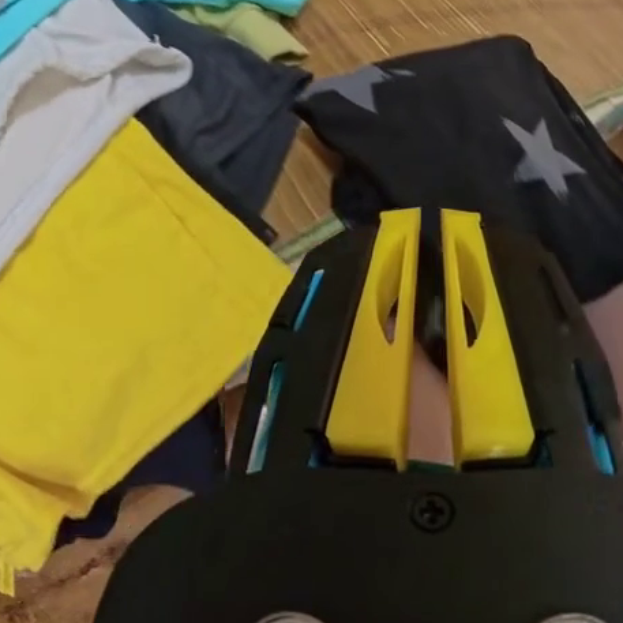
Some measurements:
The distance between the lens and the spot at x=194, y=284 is 228 mm.
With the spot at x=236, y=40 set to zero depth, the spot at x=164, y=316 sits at -49 mm.
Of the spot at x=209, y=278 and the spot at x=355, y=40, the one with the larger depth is the spot at x=355, y=40.
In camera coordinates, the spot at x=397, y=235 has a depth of 104 mm.
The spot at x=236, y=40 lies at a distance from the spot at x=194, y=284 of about 205 mm.
